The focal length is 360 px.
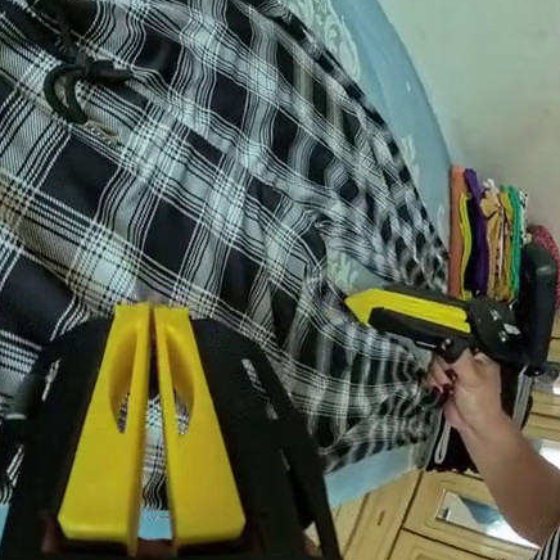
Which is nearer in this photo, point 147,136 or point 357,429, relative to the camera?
point 147,136

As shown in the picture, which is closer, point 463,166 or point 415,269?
point 415,269

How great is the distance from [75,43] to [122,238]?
5.24 inches

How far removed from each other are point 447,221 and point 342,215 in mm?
856

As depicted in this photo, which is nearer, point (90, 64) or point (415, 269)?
point (90, 64)

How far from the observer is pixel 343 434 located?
488 millimetres

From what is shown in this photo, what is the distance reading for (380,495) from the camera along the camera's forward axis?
2.043m

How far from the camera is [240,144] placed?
1.001 feet

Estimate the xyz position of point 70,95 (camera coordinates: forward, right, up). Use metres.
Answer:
(0.172, -0.113, 0.114)

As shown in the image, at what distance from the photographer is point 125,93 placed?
0.207 meters

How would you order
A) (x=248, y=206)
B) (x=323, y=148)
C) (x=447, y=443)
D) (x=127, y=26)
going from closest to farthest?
(x=127, y=26) → (x=248, y=206) → (x=323, y=148) → (x=447, y=443)

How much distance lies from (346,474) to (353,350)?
0.665 feet

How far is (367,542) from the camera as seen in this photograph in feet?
6.446

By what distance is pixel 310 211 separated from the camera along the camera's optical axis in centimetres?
39.3

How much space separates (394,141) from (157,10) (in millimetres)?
527

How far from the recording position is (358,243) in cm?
51.8

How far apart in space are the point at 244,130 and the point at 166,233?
13.2 cm

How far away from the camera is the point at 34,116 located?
0.508 feet

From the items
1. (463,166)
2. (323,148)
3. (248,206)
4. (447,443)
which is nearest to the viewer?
(248,206)

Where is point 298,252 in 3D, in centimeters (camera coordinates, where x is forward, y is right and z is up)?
(36.6, 1.9, 2.7)

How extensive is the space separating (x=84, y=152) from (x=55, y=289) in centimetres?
8.5

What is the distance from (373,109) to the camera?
1.893ft

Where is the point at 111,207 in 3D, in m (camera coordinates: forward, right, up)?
(0.202, -0.101, 0.047)
